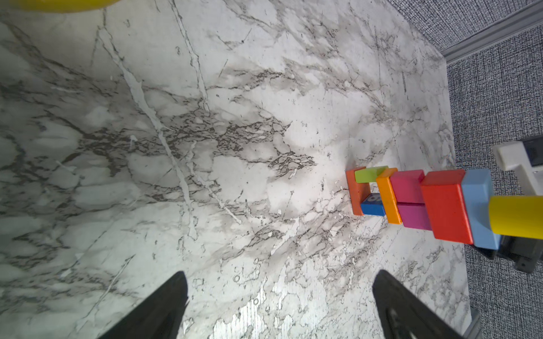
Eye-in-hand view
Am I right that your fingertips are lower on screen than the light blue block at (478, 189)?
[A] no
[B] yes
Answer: B
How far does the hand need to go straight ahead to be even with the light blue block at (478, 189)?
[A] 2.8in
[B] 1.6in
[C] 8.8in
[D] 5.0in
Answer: A
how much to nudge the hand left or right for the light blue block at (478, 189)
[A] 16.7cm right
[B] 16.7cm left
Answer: A
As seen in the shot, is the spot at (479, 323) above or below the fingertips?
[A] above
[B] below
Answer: B
